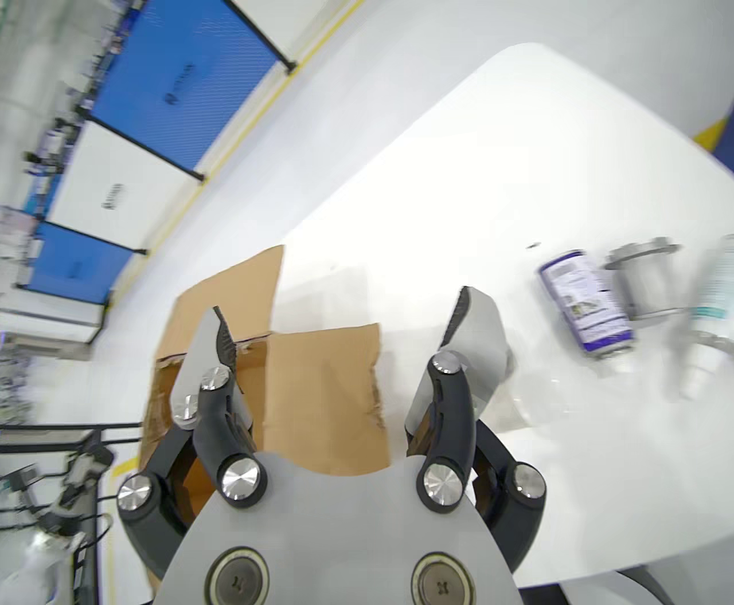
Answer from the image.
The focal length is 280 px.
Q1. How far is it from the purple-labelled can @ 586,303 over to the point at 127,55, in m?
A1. 3.119 metres.

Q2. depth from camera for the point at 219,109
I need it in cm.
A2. 243.2 centimetres.

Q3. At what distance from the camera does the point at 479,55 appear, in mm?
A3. 1224 millimetres.

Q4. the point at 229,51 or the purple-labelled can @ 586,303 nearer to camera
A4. The purple-labelled can @ 586,303.

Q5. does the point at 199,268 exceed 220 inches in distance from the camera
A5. No.

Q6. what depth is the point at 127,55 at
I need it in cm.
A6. 192.4 centimetres.

